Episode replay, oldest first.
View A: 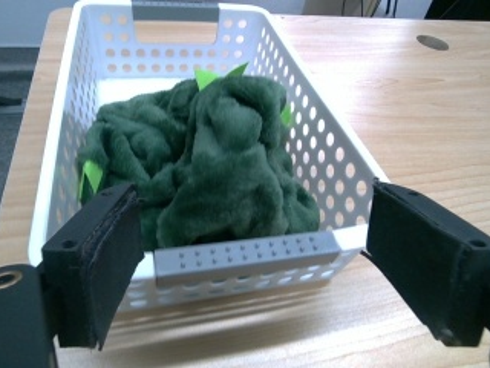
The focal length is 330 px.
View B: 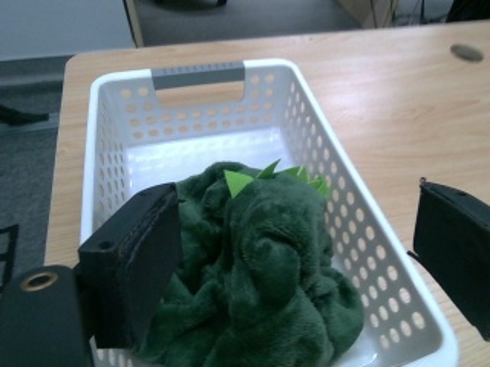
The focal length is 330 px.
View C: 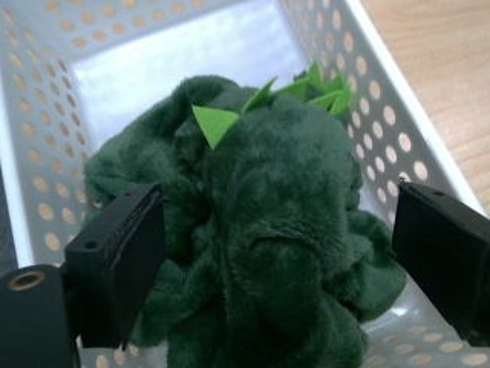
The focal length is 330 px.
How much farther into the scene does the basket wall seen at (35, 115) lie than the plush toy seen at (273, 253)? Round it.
Around 7 cm

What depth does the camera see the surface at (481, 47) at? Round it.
Around 22 cm

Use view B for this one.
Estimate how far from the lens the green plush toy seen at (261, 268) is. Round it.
Around 15 cm

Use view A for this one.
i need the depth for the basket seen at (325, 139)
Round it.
Around 23 cm

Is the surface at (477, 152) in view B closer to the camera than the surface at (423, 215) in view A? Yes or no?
No

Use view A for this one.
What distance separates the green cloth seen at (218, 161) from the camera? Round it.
Around 15 cm

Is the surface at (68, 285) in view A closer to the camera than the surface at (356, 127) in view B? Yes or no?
Yes

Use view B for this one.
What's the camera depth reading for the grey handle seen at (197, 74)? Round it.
Around 29 cm

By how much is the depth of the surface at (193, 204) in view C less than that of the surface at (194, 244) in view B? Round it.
6 cm

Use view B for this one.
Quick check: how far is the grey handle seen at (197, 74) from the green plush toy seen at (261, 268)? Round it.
Around 19 cm

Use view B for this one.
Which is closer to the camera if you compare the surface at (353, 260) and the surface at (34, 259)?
The surface at (353, 260)

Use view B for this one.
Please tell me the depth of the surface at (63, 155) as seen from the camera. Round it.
Around 32 cm

